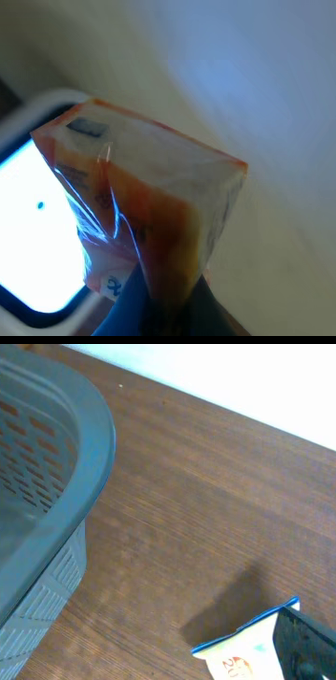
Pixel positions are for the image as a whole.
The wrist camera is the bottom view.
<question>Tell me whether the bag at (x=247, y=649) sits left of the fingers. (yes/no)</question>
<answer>no</answer>
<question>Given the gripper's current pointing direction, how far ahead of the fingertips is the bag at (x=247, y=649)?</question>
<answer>182 mm</answer>
